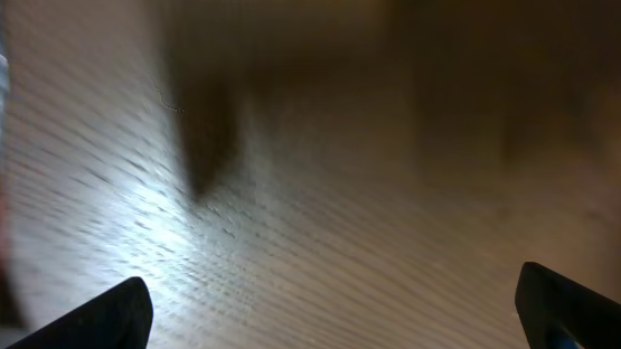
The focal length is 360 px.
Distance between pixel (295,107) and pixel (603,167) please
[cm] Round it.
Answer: 12 centimetres
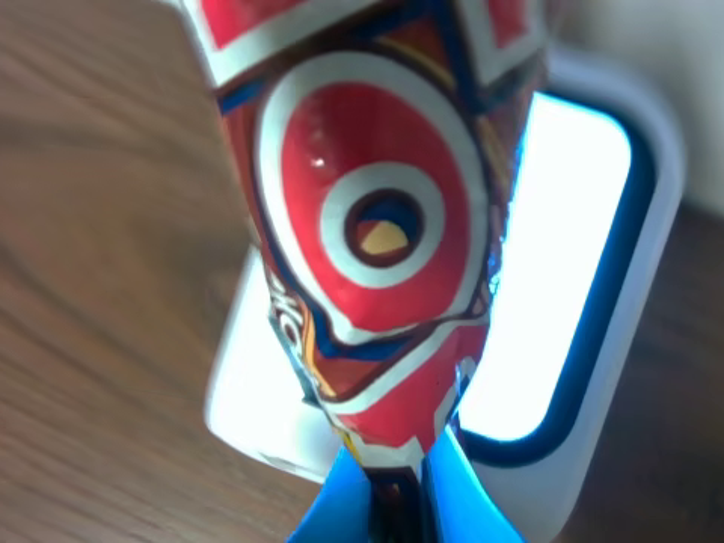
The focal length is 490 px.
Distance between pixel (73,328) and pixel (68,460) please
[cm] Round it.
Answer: 5 centimetres
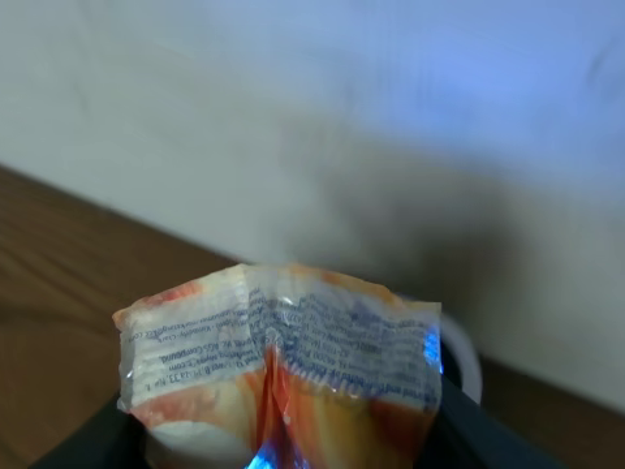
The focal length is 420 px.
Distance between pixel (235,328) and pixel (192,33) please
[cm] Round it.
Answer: 12 centimetres
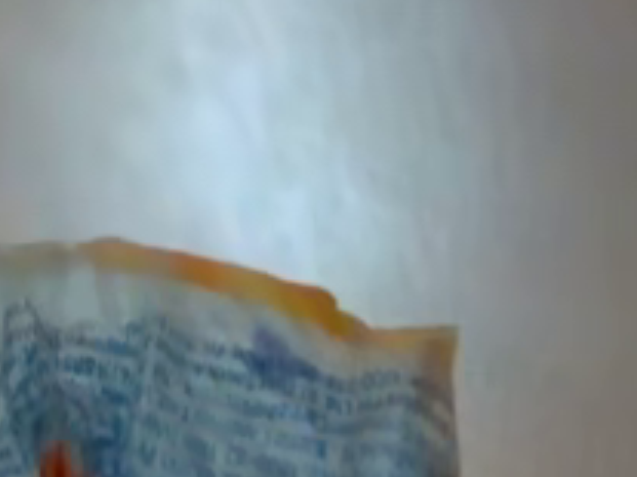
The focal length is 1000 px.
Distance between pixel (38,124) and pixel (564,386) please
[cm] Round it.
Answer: 14 centimetres
